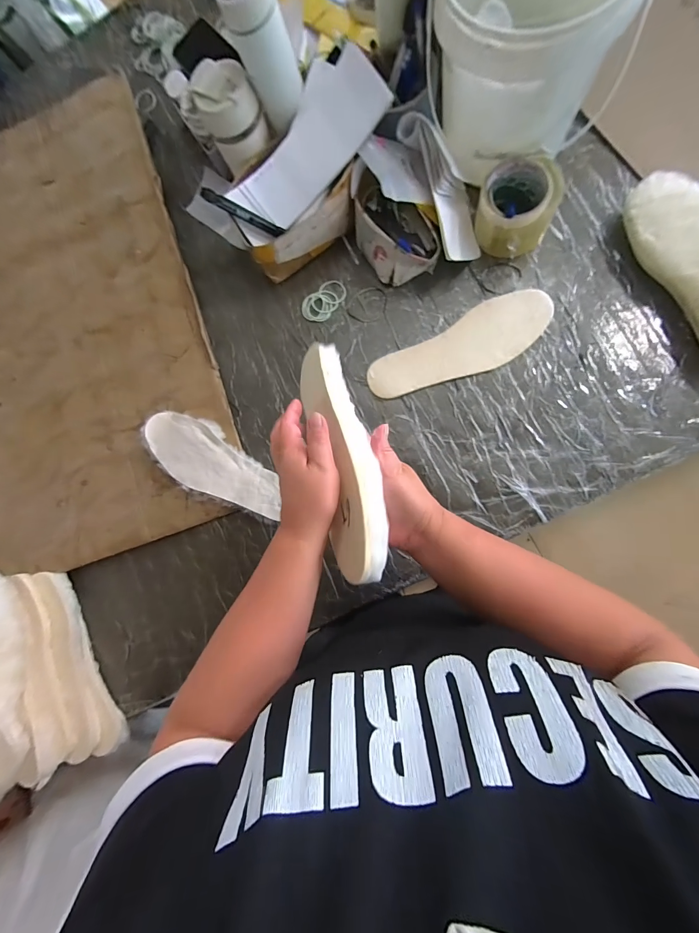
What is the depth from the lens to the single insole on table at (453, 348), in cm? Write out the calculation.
Edge pixels: (376, 396), (551, 301)
Real size parallel to the image plane ≈ 29.7 cm
Size in pixels = √((551 − 376)² + (396 − 301)²) = 199 px
Focal length ≈ 350 px
Distance from the camera = focal length × real size / size in pixels = 350 × 29.7 / 199 = 52.2 cm
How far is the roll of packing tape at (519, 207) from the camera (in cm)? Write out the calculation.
Edge pixels: (519, 158), (519, 257)
Real size parallel to the image plane ≈ 13.8 cm
Size in pixels = 257 − 158 = 99 px
Distance from the camera = focal length × real size / size in pixels = 350 × 13.8 / 99 = 48.8 cm
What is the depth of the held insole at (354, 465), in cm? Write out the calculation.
Edge pixels: (322, 343), (372, 583)
Real size parallel to the image plane ≈ 26.1 cm
Size in pixels = √((372 − 322)² + (583 − 343)²) = 245 px
Distance from the camera = focal length × real size / size in pixels = 350 × 26.1 / 245 = 37.3 cm
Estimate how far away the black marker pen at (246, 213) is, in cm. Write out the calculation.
Edge pixels: (200, 190), (281, 235)
Real size parallel to the image plane ≈ 13.3 cm
Size in pixels = √((281 − 200)² + (235 − 190)²) = 93 px
Distance from the camera = focal length × real size / size in pixels = 350 × 13.3 / 93 = 50.1 cm
